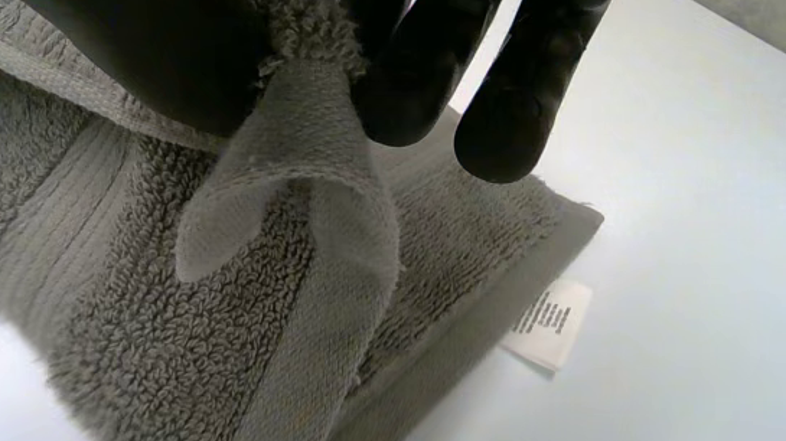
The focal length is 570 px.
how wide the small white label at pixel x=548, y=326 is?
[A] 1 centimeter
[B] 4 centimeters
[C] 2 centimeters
C
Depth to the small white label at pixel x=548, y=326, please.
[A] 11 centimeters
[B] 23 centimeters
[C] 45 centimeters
B
